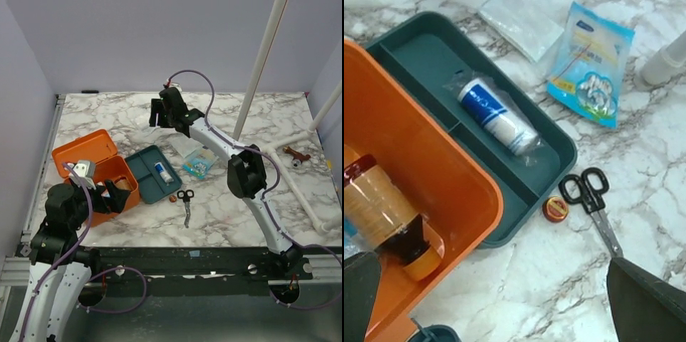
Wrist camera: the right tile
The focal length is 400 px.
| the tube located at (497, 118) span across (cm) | 3.2 |
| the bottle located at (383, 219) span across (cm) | 4.1 |
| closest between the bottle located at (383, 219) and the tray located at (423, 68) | bottle |
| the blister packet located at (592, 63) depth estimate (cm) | 47.1 |
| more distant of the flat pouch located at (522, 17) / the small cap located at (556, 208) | flat pouch |
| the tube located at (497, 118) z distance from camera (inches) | 15.1 |
